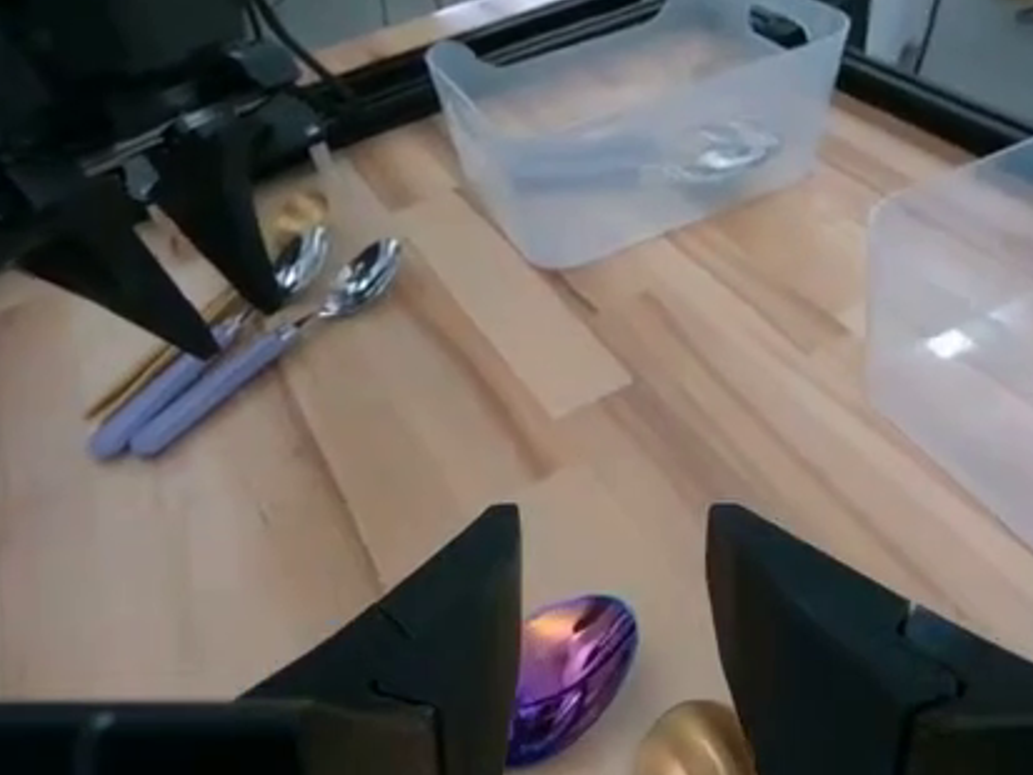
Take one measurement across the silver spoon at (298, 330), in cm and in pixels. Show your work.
Actual size ≈ 15.7 cm
Edges: (142, 453), (398, 253)
Size in the image = √((398 - 142)² + (453 - 253)²) = 325 px
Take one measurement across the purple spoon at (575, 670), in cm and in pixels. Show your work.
Actual size ≈ 4.3 cm
Edges: (567, 747), (583, 598)
Size in the image = √((583 - 567)² + (747 - 598)²) = 150 px
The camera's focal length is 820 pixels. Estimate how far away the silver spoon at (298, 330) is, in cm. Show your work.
Distance = focal length × actual size / size in the image = 820 × 15.7 / 325 = 39.6 cm
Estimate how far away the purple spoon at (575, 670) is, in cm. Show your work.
Distance = focal length × actual size / size in the image = 820 × 4.3 / 150 = 23.5 cm
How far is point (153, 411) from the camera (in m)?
0.38
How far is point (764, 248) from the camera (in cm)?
41.7
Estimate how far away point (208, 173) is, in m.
0.32
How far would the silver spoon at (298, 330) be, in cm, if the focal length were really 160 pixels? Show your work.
Distance = focal length × actual size / size in the image = 160 × 15.7 / 325 = 7.7 cm
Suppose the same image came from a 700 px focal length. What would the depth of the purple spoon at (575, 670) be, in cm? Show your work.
Distance = focal length × actual size / size in the image = 700 × 4.3 / 150 = 20.1 cm
